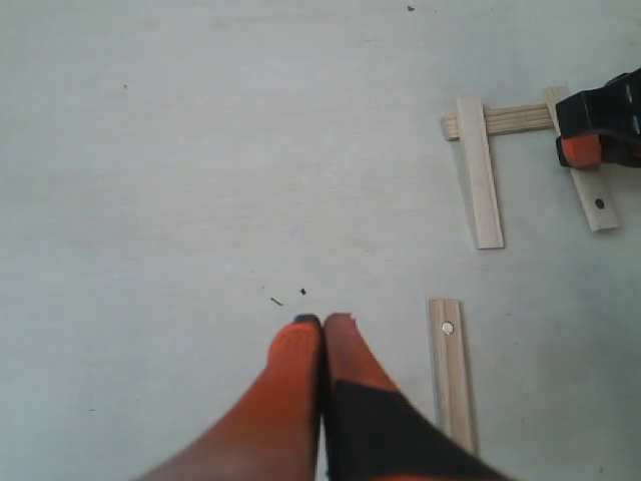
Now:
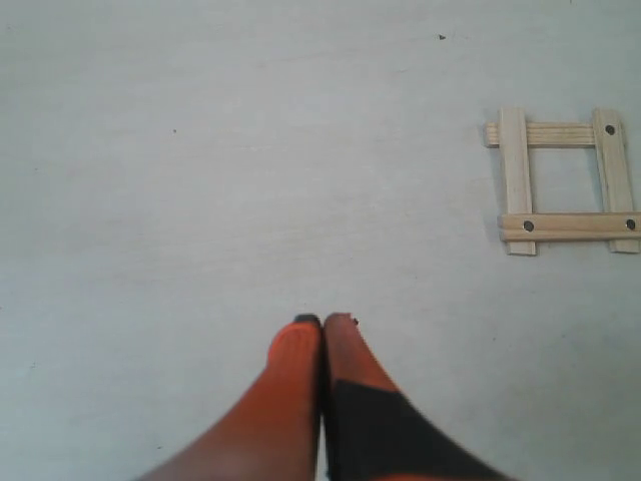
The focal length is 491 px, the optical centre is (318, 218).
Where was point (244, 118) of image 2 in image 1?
[201, 79]
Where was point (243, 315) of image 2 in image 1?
[189, 281]
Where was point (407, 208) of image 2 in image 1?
[363, 181]
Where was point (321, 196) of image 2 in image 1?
[276, 164]
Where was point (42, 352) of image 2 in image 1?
out of view
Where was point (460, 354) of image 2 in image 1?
[406, 327]
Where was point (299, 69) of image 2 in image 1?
[262, 31]
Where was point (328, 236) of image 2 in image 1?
[281, 206]
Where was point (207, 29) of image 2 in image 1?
out of view
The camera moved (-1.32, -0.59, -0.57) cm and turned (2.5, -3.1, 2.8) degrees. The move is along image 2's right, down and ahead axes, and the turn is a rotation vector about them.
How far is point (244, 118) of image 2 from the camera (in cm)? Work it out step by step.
In image 1: (201, 79)
Lens distortion: small
Corrected for the turn = (201, 79) rotated by (-2.5, 3.1, -2.8) degrees = (224, 108)
Shift in x = 224 - 244 = -20 px
Pixels from centre = 224 - 318 = -94 px
Depth = (focal length * move right - pixels from centre * move ahead) / shift = (491 * (-1.32) - (-94) * (-0.57)) / (-20) = (-648.12 - 53.58) / (-20) = -701.7 / (-20) = 35.1 cm
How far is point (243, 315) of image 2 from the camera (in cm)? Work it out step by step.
In image 1: (189, 281)
Lens distortion: small
Corrected for the turn = (189, 281) rotated by (-2.5, 3.1, -2.8) degrees = (220, 308)
Shift in x = 220 - 243 = -23 px
Pixels from centre = 220 - 318 = -98 px
Depth = (focal length * move right - pixels from centre * move ahead) / shift = (491 * (-1.32) - (-98) * (-0.57)) / (-23) = (-648.12 - 55.86) / (-23) = -703.98 / (-23) = 30.6 cm
